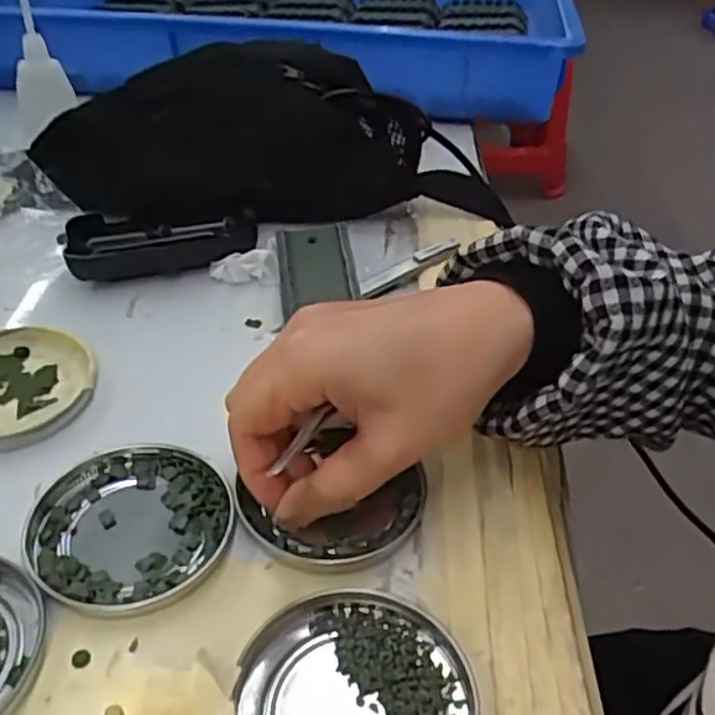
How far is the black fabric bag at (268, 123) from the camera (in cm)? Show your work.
Edges: (27, 156), (467, 159)
True size: about 29.8 cm
Apparent size = sqrt((467 - 27)^2 + (159 - 156)^2) = 440 px
Focal length: about 730 px
Distance from the camera = focal length * true size / apparent size = 730 * 29.8 / 440 = 49.4 cm
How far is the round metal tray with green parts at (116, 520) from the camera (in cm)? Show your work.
Edges: (23, 530), (233, 530)
True size: about 8.4 cm
Apparent size = 233 - 23 = 210 px
Distance from the camera = focal length * true size / apparent size = 730 * 8.4 / 210 = 29.2 cm
